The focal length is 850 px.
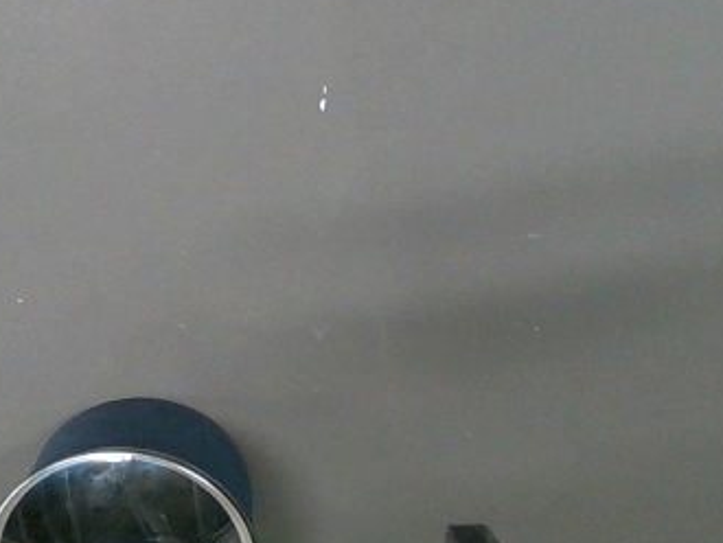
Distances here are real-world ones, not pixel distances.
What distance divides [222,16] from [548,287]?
278mm

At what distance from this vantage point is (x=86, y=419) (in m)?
0.56

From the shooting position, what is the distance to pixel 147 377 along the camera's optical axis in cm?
57.3

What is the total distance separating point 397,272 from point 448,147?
0.09 metres

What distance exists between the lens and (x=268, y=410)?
1.937 feet

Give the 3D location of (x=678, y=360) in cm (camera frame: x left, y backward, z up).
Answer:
(-21.5, -61.4, -6.1)

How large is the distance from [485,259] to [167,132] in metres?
0.22

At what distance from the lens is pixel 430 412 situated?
0.60m

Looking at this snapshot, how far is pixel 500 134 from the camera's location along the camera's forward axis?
0.55 m

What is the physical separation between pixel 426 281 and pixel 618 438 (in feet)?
0.61

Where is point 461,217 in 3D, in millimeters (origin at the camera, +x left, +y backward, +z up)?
(-63, -565, 35)

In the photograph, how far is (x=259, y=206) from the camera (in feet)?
1.79

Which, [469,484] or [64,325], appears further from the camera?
[469,484]

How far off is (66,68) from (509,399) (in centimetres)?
37.0

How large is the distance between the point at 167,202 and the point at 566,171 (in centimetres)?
25.7

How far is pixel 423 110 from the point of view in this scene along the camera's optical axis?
54.1 centimetres

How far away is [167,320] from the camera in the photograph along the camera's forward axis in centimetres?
56.3

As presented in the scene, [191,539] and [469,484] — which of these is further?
[469,484]

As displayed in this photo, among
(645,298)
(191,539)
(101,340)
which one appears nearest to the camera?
(191,539)

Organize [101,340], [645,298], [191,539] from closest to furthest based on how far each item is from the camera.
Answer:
[191,539] < [101,340] < [645,298]

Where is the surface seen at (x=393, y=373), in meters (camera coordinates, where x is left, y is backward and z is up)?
(-0.020, -0.593, -0.070)

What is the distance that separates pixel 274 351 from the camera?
0.58 m

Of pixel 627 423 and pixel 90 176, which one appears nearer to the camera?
pixel 90 176
